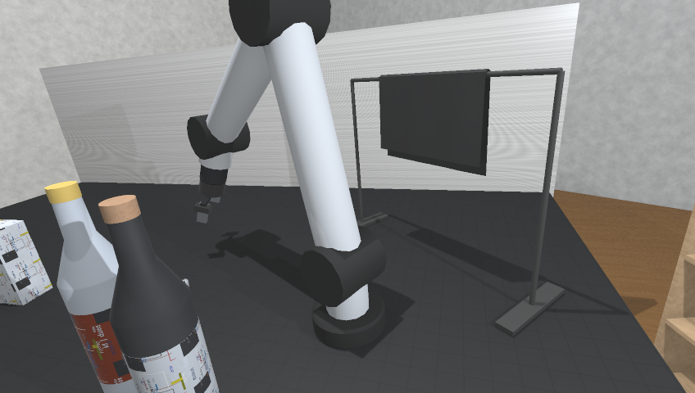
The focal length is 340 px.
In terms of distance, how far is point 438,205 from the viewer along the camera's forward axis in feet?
3.347

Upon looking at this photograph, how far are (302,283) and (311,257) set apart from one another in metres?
0.213

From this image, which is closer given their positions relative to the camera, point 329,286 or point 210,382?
point 210,382

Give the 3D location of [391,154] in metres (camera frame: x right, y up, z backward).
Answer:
(0.098, 0.095, -0.768)

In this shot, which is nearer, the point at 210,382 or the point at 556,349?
the point at 210,382

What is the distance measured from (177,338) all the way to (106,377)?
189 mm

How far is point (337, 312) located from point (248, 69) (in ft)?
1.300

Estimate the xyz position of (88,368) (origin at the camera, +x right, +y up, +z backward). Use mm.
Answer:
(-397, -265, -526)

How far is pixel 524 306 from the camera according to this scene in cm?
56.1

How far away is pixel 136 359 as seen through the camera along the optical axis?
0.337m

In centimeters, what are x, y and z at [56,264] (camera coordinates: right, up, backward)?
(-73.2, -17.0, -86.2)

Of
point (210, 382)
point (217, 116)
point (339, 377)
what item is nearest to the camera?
point (210, 382)

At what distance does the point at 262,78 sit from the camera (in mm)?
540

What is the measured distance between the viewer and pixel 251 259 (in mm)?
805

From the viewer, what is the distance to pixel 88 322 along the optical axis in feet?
1.347

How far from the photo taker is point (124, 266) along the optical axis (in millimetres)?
326

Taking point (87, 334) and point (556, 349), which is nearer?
point (87, 334)

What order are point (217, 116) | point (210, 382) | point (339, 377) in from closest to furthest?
point (210, 382), point (339, 377), point (217, 116)

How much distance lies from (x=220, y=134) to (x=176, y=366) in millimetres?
463

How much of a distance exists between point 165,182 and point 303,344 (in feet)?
4.002

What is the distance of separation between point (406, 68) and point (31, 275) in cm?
105.4

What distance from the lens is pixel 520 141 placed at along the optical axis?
1.016 metres

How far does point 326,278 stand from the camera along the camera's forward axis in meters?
0.492
